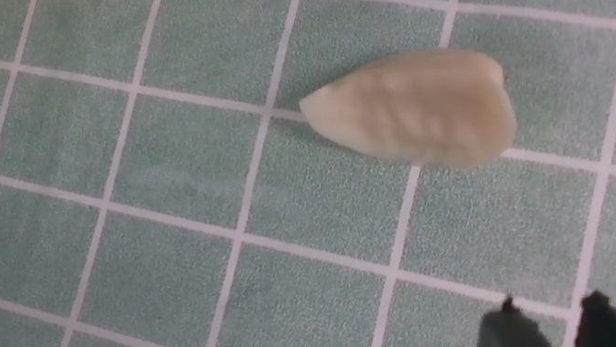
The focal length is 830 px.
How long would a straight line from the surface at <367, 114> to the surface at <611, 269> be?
7.6 cm.

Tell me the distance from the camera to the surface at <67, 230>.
27.6 cm.

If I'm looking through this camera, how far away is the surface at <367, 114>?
24.1 cm.

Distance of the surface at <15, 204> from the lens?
28.3 cm.

